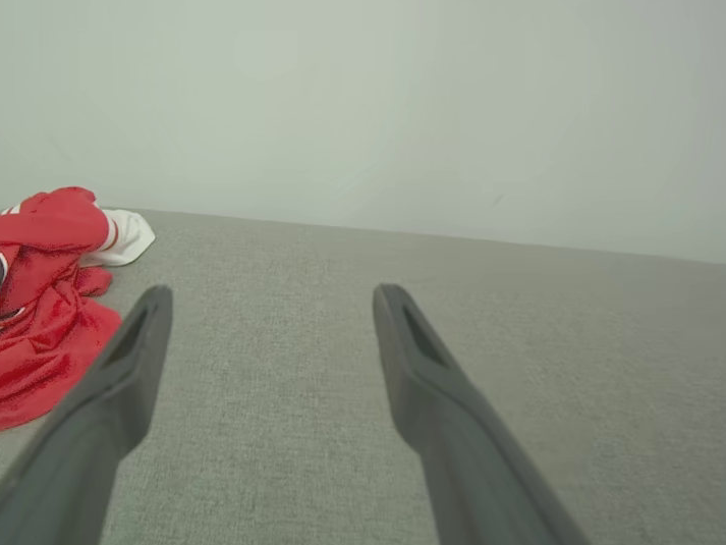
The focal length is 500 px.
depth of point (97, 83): 0.57 metres.
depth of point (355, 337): 0.32 metres.
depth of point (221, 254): 0.40 metres.
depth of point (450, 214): 0.70 metres.
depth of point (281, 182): 0.65 metres.
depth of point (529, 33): 0.62 metres.
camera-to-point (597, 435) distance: 0.29 metres.
